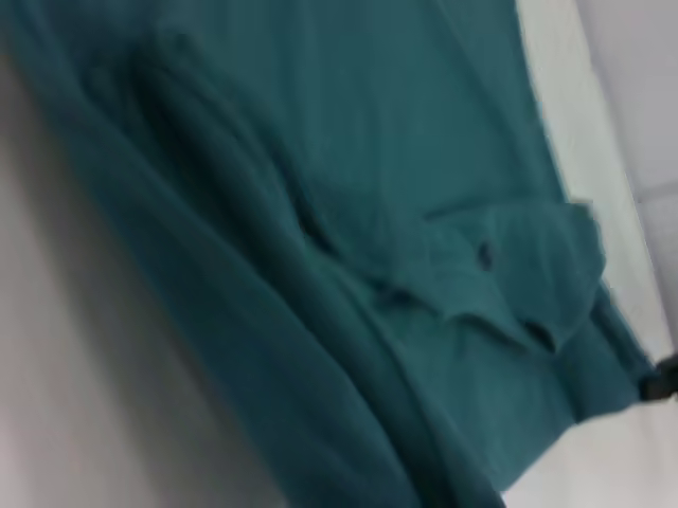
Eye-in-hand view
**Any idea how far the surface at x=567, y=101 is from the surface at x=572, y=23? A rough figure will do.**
21 cm.

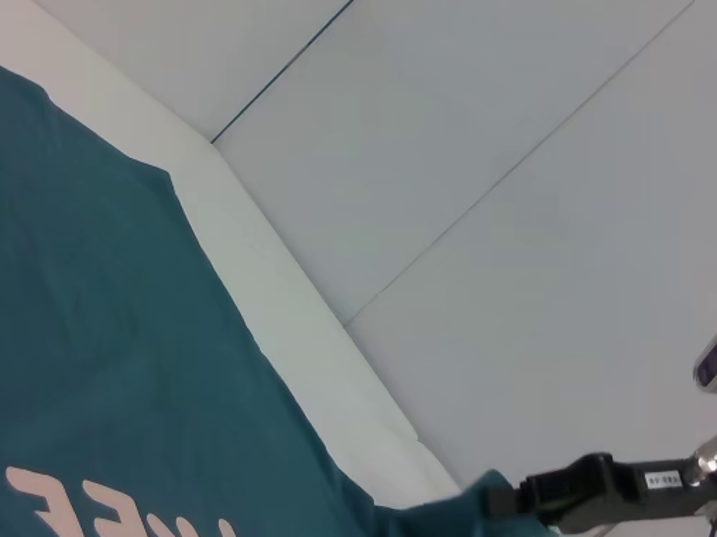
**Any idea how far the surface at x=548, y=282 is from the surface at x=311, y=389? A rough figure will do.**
36 cm.

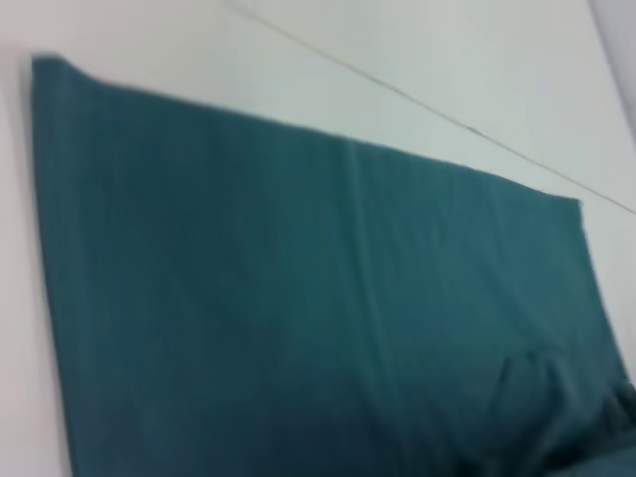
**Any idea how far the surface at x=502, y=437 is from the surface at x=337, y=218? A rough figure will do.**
18 cm.

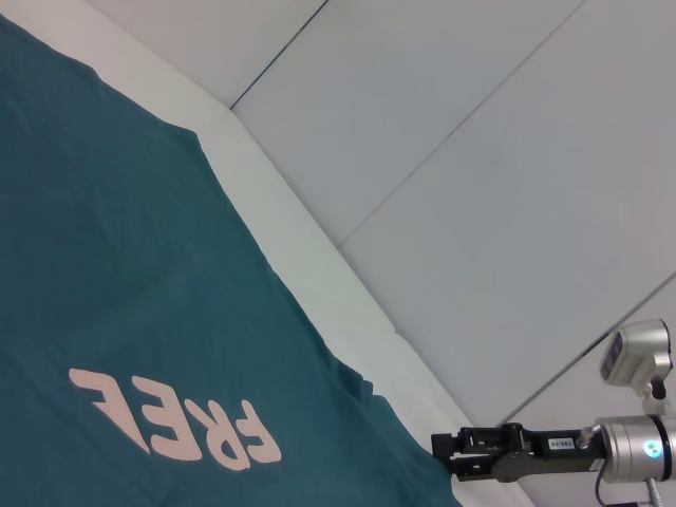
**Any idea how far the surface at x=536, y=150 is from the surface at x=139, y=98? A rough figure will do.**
56 cm.

